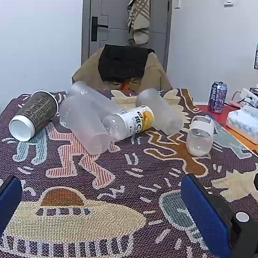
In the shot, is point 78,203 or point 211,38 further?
point 211,38

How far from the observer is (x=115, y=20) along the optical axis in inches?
65.97

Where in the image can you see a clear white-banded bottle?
[199, 135]

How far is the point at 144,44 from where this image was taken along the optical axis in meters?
1.81

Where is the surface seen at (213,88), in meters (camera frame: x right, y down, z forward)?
(0.330, -0.150, 0.708)

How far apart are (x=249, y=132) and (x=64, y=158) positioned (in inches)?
21.05

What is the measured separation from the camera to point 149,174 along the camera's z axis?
37.3cm

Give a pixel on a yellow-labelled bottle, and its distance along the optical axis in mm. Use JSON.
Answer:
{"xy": [131, 120], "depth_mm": 454}

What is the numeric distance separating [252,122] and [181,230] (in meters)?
0.45

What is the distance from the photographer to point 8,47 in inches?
57.46

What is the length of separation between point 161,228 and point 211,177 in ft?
0.56

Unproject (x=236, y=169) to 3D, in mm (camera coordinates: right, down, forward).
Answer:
(248, 93, 403)

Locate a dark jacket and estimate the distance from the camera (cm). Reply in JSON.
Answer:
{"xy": [122, 66], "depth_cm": 113.4}

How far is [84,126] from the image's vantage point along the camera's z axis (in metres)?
0.41

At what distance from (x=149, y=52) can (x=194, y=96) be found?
2.335 feet

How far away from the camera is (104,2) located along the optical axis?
1562 mm

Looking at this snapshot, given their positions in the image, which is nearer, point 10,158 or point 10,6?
point 10,158

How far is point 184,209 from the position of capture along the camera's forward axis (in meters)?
0.30

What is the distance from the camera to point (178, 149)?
1.516 feet

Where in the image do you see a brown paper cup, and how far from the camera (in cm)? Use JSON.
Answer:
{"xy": [34, 115], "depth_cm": 41.5}
